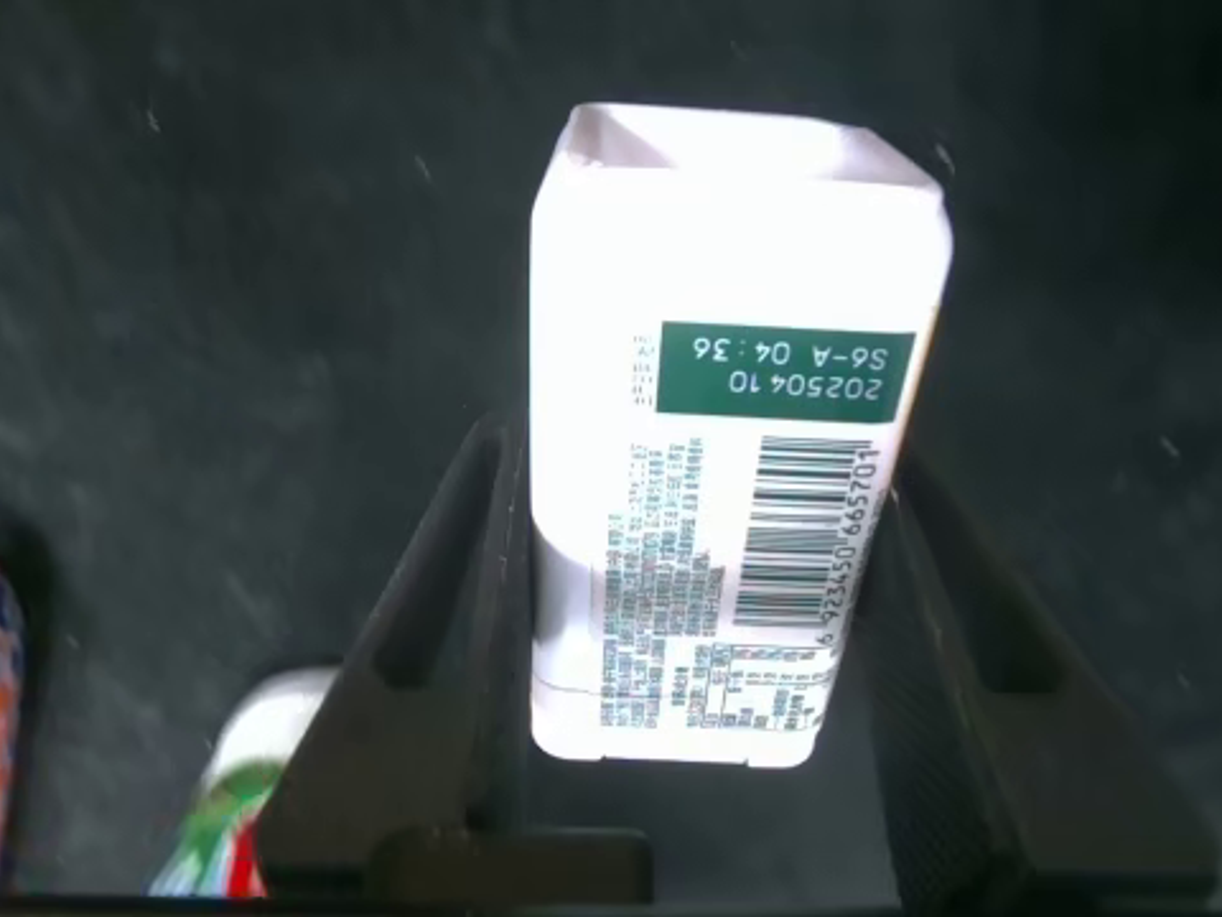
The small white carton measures 4.4 cm across.
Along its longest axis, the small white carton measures 9.2 cm.
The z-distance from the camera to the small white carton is 9.3 cm.
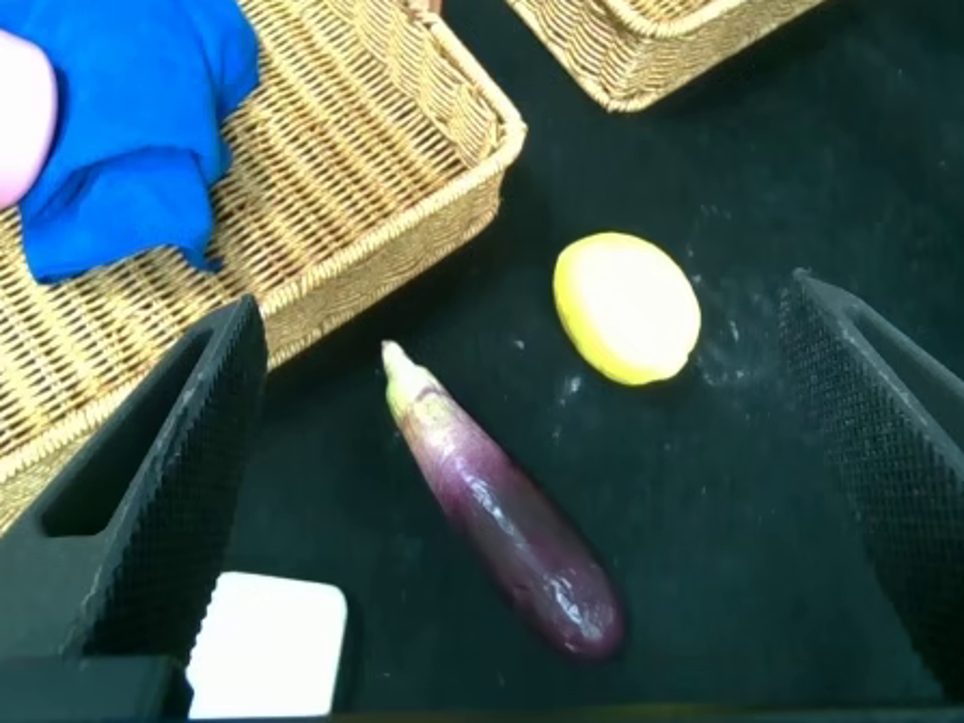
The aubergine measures 3.8 cm across.
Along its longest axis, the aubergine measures 16.8 cm.
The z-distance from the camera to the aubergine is 30.3 cm.
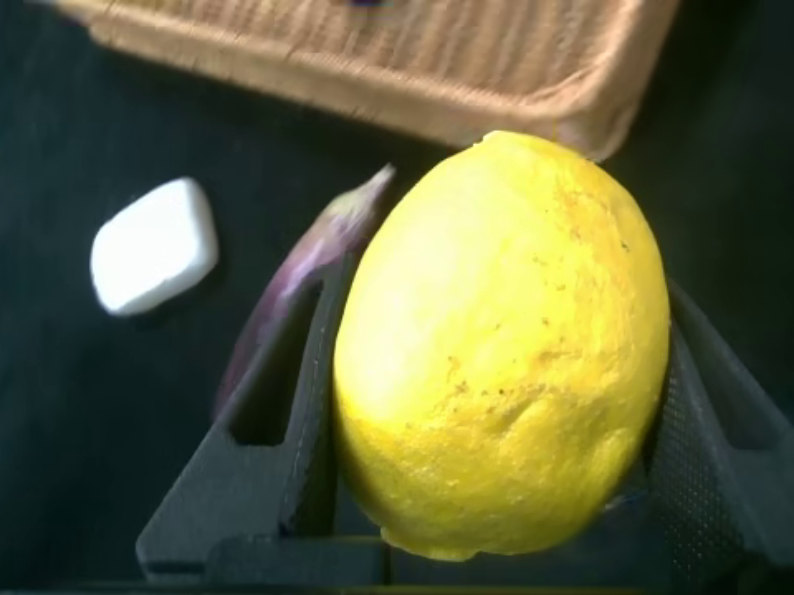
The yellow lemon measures 6.3 cm across.
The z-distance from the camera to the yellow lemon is 9.1 cm.
